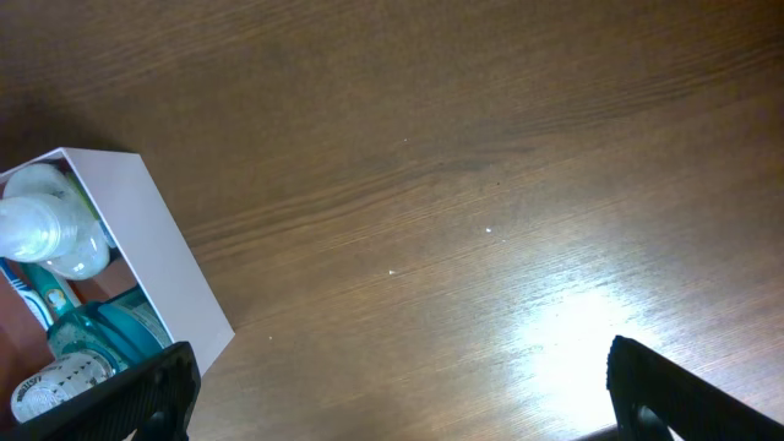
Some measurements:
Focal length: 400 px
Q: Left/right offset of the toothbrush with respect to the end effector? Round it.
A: 0.31 m to the left
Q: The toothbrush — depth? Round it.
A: Approx. 0.34 m
